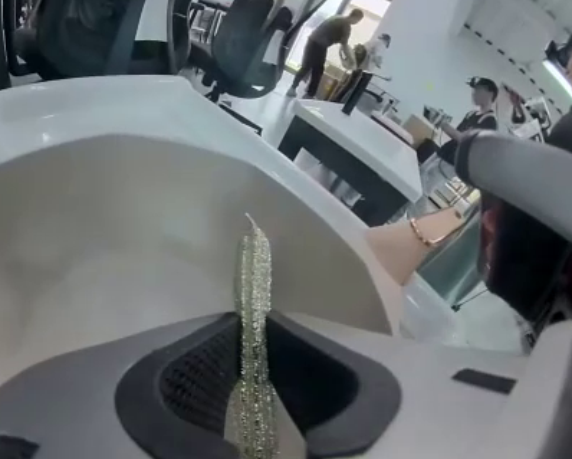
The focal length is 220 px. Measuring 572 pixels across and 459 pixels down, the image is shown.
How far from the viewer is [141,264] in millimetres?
168

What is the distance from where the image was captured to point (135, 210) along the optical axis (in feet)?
0.524

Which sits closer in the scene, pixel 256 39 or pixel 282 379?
pixel 282 379

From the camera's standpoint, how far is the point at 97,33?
25.5cm

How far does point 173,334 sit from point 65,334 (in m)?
0.134

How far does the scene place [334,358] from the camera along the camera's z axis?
0.072 meters

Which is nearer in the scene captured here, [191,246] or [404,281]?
[404,281]

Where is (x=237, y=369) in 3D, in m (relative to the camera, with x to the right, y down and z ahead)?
(-0.023, 0.073, 0.102)

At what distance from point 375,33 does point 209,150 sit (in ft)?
15.757

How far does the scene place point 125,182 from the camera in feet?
0.482

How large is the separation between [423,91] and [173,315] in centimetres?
466.8

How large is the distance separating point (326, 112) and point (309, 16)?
67.7 centimetres

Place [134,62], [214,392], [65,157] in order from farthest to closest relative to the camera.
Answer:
1. [134,62]
2. [65,157]
3. [214,392]

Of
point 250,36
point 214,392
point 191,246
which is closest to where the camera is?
point 214,392

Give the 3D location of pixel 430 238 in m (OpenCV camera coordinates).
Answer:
(0.125, 0.009, 0.176)

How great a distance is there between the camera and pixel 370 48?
3163 mm

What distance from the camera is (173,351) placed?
0.067 metres

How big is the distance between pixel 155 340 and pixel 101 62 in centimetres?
58.5

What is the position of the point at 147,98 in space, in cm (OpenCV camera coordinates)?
(-15.4, -14.9, 18.9)

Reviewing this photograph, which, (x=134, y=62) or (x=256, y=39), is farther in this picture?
(x=256, y=39)

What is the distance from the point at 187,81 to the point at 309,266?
296 millimetres

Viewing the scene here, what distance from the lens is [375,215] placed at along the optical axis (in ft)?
1.957

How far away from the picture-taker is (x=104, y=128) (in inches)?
5.45
